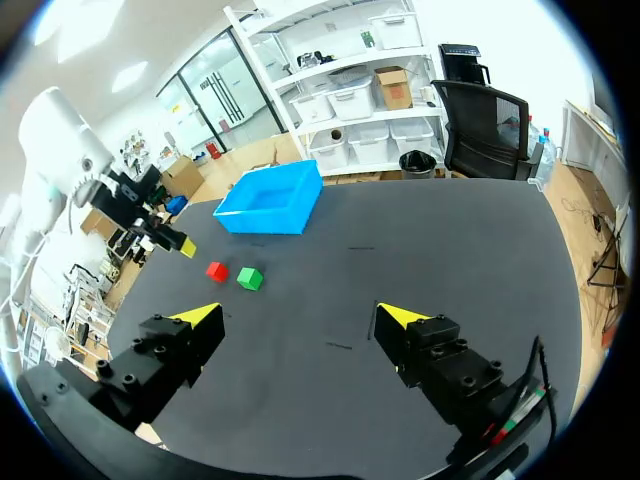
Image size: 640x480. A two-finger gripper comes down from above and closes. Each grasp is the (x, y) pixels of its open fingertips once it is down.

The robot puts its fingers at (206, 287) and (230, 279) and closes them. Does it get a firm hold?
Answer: No

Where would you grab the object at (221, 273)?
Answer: [[211, 283], [227, 263]]

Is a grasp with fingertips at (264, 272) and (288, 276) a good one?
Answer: No

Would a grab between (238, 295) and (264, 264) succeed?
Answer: Yes

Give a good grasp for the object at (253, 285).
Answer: [[238, 295], [268, 267]]

